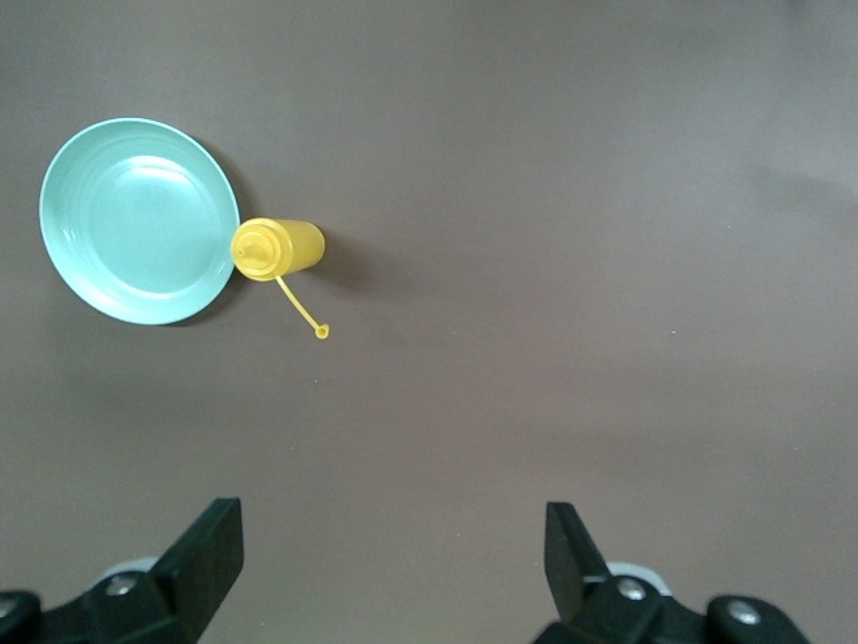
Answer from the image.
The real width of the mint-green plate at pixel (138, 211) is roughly 194 millimeters.
